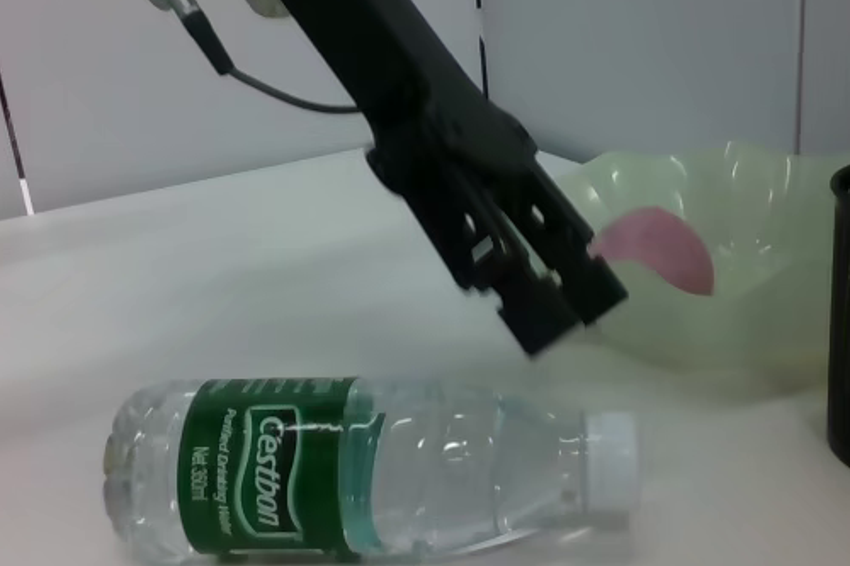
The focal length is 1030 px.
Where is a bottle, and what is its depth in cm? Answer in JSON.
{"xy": [339, 468], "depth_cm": 32.9}
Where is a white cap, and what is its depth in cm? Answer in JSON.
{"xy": [611, 430], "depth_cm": 34.6}
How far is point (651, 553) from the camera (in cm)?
34.7
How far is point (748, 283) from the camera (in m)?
0.552
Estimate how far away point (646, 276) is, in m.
0.428
